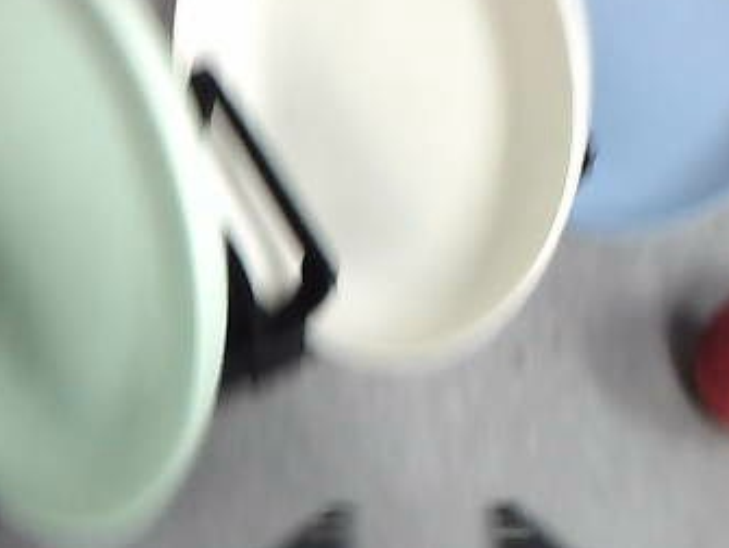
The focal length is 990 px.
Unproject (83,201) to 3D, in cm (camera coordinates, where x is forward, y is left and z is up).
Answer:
(33.0, 9.1, 2.3)

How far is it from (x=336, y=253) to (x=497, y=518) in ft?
0.459

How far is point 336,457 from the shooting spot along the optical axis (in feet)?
1.395

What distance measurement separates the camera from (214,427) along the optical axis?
1.369 feet

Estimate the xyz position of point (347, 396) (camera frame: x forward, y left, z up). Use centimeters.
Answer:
(43.9, 0.8, -5.5)

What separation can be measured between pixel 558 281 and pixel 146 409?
0.850 ft

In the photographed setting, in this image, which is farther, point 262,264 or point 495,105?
point 262,264

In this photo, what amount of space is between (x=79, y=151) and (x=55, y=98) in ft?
0.059

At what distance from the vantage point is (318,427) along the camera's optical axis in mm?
429

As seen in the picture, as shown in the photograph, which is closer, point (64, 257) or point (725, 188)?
point (64, 257)

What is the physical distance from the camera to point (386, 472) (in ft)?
1.405

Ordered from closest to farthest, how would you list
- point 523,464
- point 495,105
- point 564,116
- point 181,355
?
point 181,355
point 564,116
point 495,105
point 523,464

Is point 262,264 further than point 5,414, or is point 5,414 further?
point 262,264

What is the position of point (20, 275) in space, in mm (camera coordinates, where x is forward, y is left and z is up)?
(361, 122, -1)

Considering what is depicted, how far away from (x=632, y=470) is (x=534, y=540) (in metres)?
0.376

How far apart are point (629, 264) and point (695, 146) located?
0.284 ft

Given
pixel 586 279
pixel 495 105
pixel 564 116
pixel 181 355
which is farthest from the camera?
pixel 586 279

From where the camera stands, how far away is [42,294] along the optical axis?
35.7 centimetres

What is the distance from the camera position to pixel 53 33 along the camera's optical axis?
31.4 centimetres

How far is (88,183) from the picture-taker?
327 millimetres

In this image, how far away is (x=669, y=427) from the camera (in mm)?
483

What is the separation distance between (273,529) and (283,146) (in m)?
0.162

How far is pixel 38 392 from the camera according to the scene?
1.194 feet
